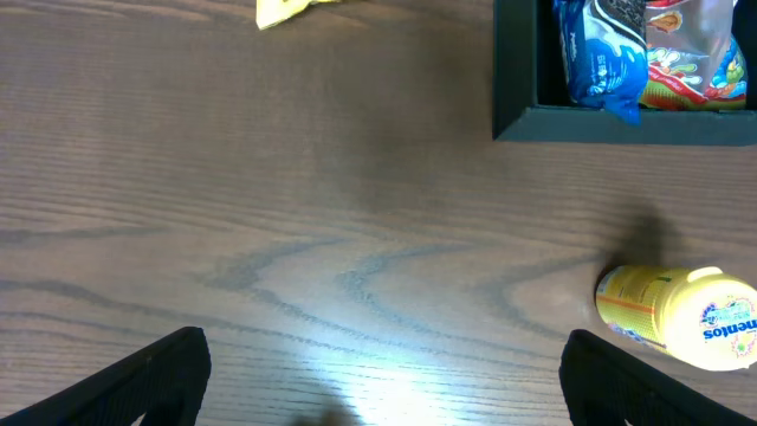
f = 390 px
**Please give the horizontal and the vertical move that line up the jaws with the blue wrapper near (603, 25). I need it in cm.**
13.0 to the right, then 7.3 up

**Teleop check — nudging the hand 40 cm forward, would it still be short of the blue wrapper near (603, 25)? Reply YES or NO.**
NO

